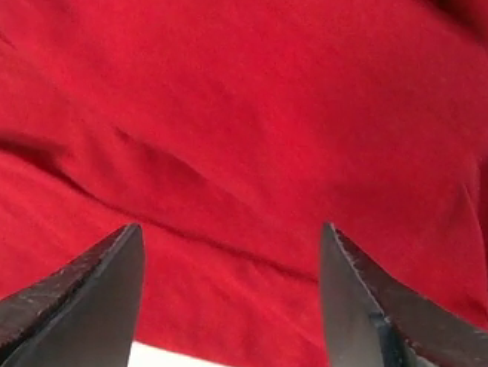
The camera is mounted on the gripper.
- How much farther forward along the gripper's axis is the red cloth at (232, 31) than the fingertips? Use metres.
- Around 0.108 m forward.
